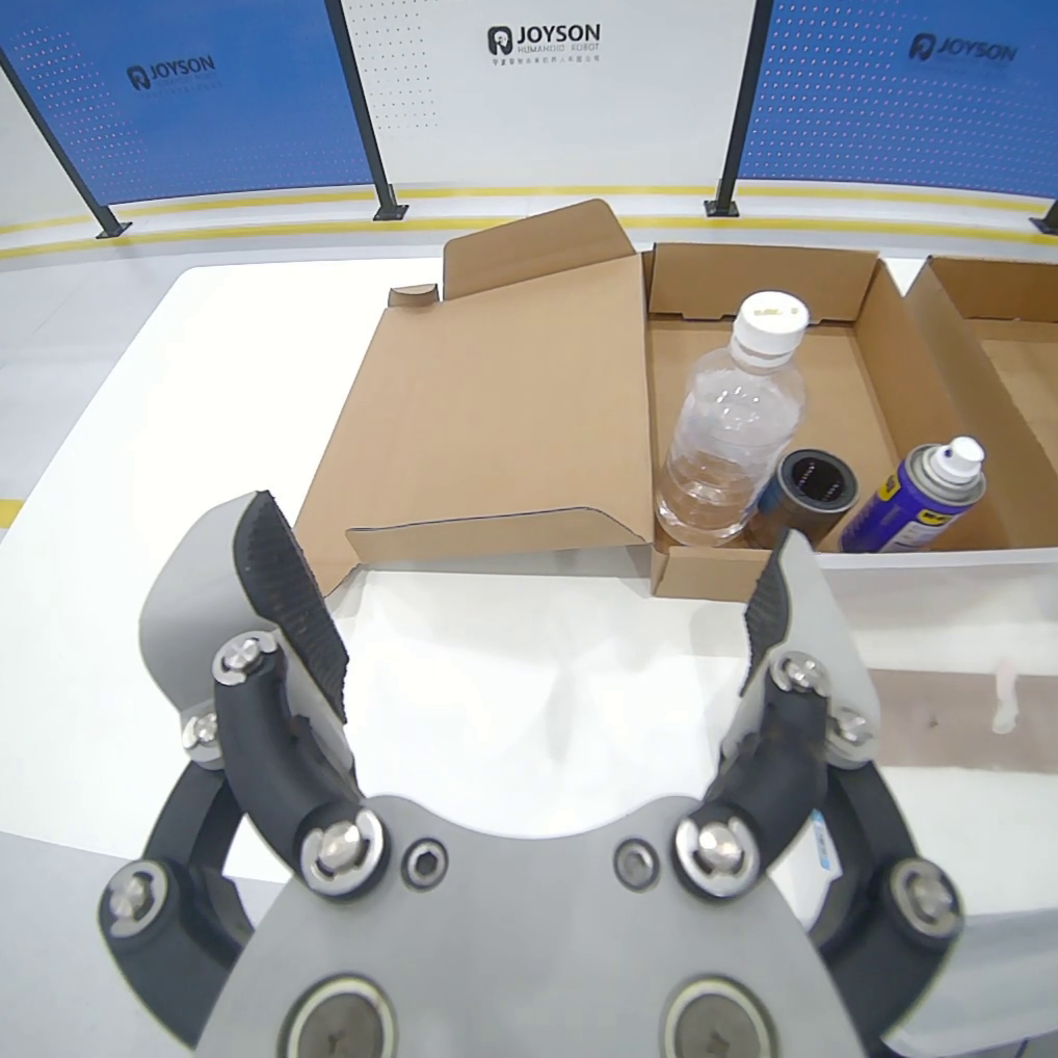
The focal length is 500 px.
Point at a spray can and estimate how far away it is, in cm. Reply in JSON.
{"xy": [911, 501], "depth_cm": 28.4}
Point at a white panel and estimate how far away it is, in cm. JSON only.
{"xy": [545, 51], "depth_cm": 171.7}
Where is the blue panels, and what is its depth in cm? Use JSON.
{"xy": [174, 75], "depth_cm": 181.1}
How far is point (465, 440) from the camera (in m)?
0.392
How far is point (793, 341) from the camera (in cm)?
22.6
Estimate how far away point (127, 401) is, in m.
0.478
